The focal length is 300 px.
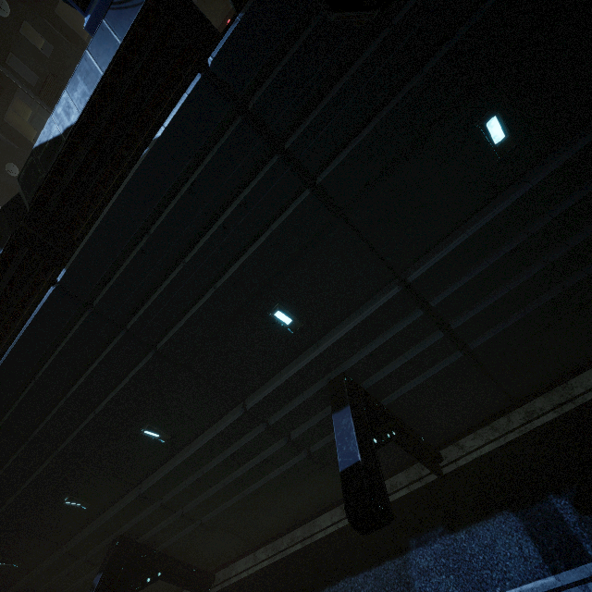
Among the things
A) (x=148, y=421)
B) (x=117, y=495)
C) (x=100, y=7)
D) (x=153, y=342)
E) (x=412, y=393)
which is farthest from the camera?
(x=117, y=495)

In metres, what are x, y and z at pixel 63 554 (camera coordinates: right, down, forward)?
(-10.14, 11.27, 12.91)

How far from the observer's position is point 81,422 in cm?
955

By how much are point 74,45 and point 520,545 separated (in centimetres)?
2424

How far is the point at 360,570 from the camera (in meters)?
9.33

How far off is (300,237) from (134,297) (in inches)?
171

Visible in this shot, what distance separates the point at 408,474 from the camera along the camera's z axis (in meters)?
10.2

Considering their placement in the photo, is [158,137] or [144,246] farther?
[144,246]

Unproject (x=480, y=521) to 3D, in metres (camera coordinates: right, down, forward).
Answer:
(4.96, 6.05, 7.95)

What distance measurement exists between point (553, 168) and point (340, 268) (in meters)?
4.71

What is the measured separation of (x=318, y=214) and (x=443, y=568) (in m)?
9.76

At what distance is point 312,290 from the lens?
7.45m

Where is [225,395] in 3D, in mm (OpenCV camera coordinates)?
(-2159, 3034, 9031)

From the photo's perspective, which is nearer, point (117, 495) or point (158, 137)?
point (158, 137)

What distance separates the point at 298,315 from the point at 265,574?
11.3 meters

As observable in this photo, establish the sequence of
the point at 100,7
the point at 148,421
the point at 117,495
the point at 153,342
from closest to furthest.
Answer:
the point at 100,7 < the point at 153,342 < the point at 148,421 < the point at 117,495

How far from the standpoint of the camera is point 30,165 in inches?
268

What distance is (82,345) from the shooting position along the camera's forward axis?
7.95 meters

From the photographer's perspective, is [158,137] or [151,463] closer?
[158,137]

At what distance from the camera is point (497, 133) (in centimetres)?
579

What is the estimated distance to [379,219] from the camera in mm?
6660

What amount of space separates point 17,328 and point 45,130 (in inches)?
214

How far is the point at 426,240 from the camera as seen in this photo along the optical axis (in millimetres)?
6879
